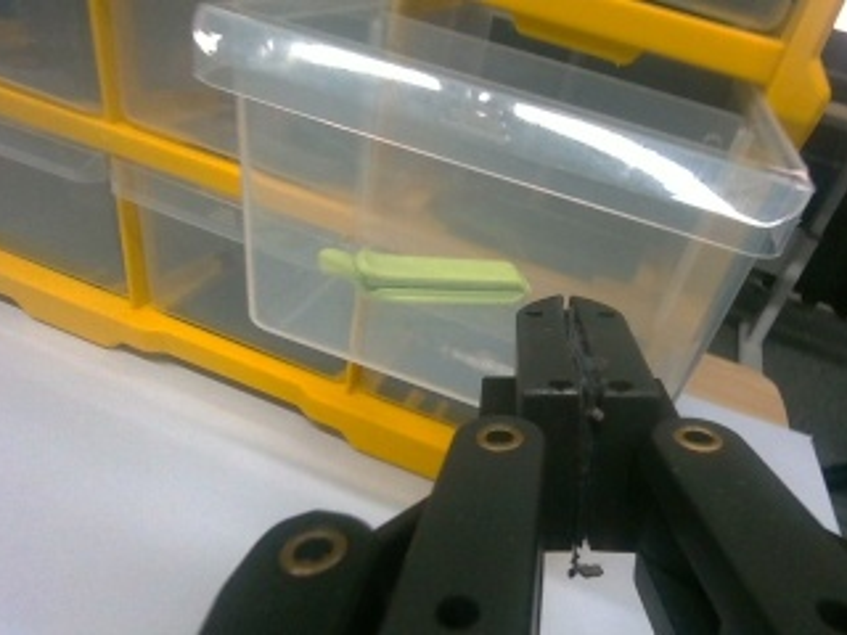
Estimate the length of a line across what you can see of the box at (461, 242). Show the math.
True span ≈ 10.8 cm
Edge pixels: (418, 384), (519, 52)
Span in the image = √((519 − 418)² + (384 − 52)²) = 347 px
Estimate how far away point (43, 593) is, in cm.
19.8
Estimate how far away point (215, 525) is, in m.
0.233
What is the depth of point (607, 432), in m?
0.079
